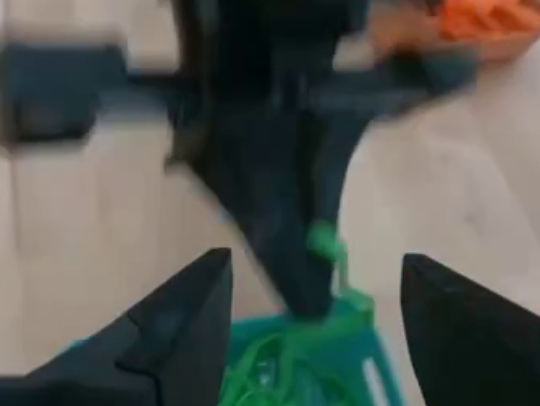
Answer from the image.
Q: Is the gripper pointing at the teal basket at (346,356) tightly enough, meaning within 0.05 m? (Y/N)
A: N
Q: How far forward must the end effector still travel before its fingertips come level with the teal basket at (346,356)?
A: Estimated 12.7 cm.
